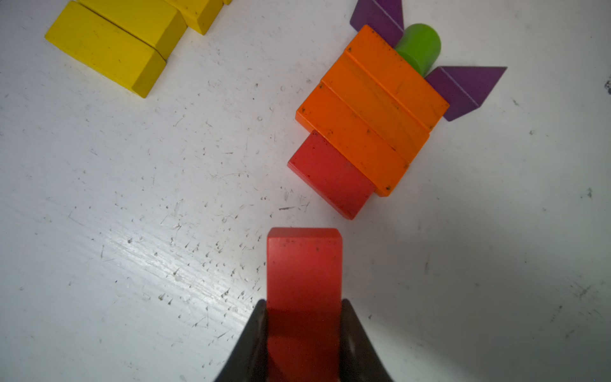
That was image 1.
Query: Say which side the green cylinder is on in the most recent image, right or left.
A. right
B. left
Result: A
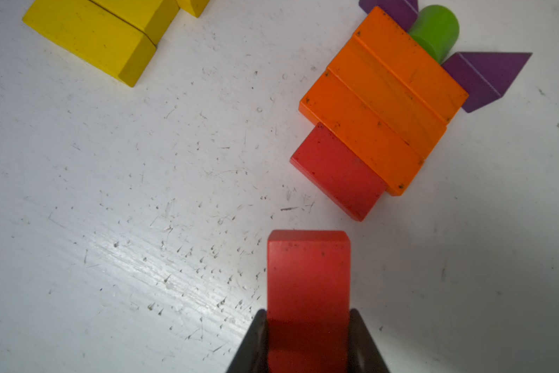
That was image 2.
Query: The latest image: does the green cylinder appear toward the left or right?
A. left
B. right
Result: B
